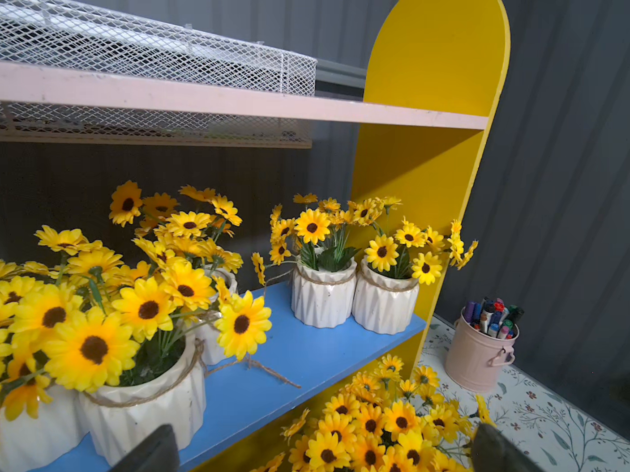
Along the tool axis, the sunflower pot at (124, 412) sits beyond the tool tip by 8.8 centimetres.
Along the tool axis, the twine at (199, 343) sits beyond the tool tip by 15.5 centimetres.
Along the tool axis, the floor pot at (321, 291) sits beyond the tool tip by 27.6 centimetres.
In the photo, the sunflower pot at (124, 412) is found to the left of the gripper.
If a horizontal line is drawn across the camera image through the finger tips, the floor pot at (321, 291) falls above it.
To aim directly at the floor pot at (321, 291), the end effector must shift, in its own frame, down.
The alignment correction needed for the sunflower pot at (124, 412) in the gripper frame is 14.4 centimetres to the left and 9.8 centimetres down.
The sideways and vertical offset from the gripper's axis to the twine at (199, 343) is 11.3 centimetres to the left and 9.5 centimetres down.
